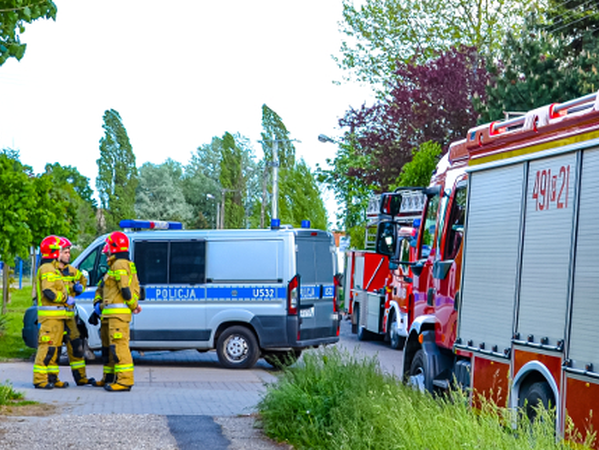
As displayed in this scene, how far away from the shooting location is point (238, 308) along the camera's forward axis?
20489 mm

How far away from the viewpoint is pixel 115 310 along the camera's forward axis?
52.5 ft

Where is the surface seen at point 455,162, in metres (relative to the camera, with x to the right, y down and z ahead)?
(1.57, -0.62, 12.03)

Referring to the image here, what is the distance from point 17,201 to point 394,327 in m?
8.21

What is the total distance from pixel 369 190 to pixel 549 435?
36.0m

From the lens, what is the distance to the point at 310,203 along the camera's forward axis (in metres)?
64.5

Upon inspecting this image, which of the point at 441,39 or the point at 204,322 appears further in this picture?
the point at 441,39

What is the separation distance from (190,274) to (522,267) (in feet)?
37.6

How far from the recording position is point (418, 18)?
40.5m

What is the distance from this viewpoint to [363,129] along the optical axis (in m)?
39.6

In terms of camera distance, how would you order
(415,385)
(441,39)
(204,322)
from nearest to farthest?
(415,385) → (204,322) → (441,39)

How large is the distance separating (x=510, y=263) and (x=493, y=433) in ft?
9.23

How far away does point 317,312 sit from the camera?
20.8 m

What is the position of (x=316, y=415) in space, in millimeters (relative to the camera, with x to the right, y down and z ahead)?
(155, 1679, 10751)

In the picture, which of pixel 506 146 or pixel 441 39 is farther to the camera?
pixel 441 39

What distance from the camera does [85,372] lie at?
60.2ft

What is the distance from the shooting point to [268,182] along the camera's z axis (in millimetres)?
75331

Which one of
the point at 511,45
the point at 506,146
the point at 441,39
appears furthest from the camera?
the point at 441,39

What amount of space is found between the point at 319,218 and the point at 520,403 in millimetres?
56820

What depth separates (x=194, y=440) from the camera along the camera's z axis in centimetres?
1139

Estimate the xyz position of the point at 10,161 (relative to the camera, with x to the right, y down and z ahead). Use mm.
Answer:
(-6051, -1354, 26477)

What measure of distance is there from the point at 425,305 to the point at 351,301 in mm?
20208
